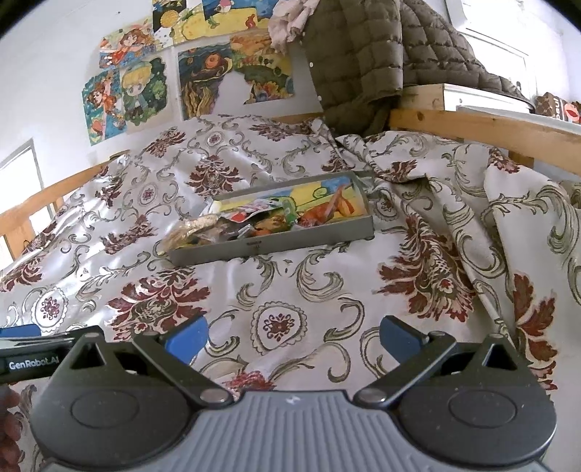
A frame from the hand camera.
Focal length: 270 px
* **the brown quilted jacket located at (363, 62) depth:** 63.8 centimeters
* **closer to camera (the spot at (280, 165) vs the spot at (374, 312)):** The spot at (374, 312)
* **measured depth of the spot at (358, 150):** 63.6 centimeters
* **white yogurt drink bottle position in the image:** No white yogurt drink bottle in this image
